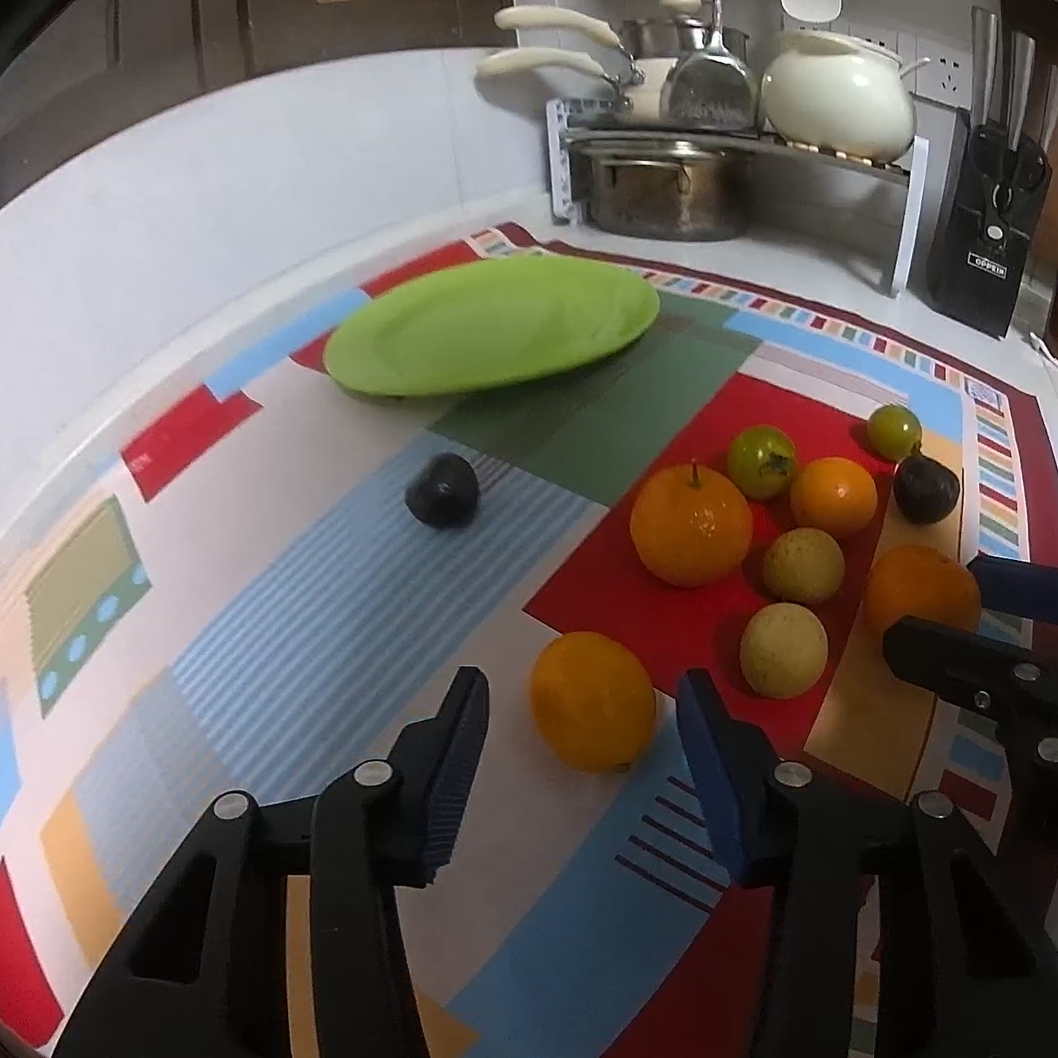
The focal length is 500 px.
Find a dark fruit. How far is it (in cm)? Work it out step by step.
Position in the image: (440, 497)
Endpoints: (421, 522), (471, 466)
Apparent span = √((471 - 421)² + (522 - 466)²) = 75 px
Real span ≈ 2.8 cm
Depth = focal length × real span / apparent span = 500 × 2.8 / 75 = 18.7 cm
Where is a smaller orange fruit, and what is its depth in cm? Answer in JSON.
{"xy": [833, 494], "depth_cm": 16.0}
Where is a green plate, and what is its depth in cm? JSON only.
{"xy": [481, 325], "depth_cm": 30.8}
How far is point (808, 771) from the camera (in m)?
0.074
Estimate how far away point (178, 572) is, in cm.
18.7
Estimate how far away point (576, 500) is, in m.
0.199
